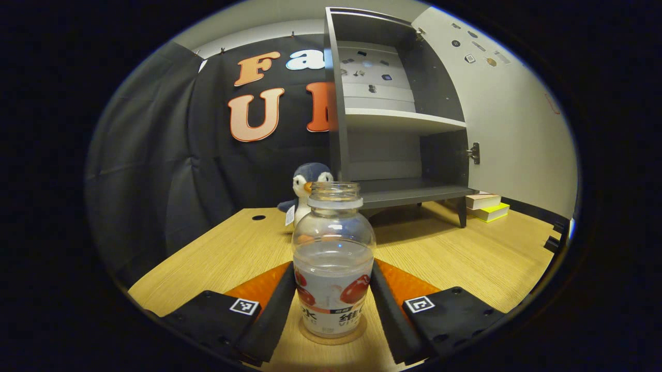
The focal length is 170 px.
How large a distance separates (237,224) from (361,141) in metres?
0.577

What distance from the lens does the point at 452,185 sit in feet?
1.266

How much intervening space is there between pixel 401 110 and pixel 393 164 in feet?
0.852

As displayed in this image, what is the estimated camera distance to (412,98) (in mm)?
545

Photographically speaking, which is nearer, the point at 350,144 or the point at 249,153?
the point at 350,144

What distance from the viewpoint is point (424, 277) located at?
224 millimetres

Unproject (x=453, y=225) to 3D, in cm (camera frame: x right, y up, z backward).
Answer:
(38.4, -12.7, -39.6)

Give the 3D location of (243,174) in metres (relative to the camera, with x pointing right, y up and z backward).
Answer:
(-0.431, 0.080, -0.746)

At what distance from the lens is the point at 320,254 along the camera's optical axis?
10.0 centimetres

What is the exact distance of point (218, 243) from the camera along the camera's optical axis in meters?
0.383

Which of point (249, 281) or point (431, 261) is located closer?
point (249, 281)

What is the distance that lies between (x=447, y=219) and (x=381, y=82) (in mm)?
657

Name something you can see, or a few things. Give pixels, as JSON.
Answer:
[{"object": "open door", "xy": [517, 119]}, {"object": "round brown coaster", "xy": [332, 340]}, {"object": "clear bottle", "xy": [333, 258]}, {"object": "penguin plush", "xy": [309, 181]}]

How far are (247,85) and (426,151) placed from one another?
0.963 metres

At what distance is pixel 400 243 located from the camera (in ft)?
1.201

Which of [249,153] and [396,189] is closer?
[396,189]

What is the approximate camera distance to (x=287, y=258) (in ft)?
1.108

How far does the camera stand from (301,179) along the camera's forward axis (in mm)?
368
